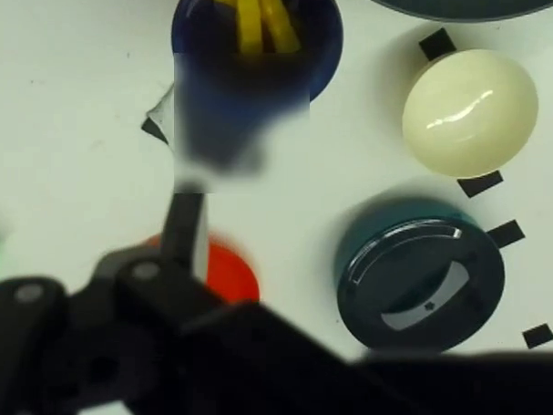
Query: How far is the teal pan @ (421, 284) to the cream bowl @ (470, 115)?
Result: approximately 11.9cm
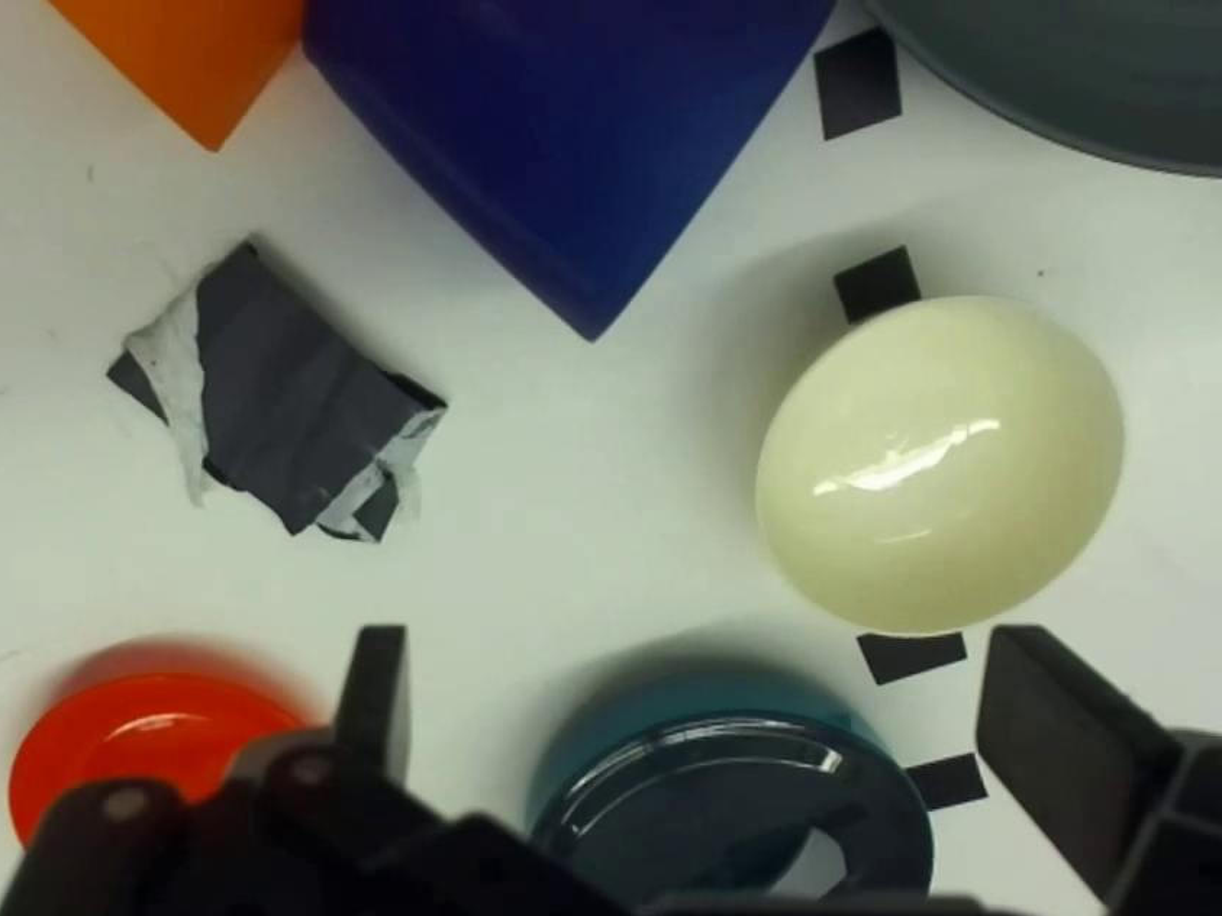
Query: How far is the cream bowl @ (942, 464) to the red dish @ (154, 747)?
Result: approximately 22.1cm
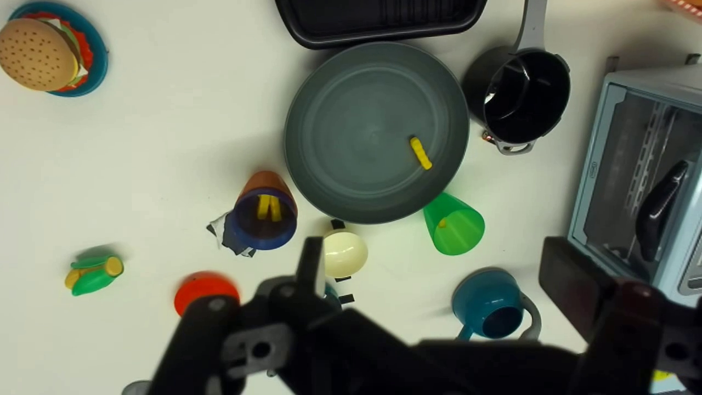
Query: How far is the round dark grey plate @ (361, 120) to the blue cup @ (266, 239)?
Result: approximately 20.1cm
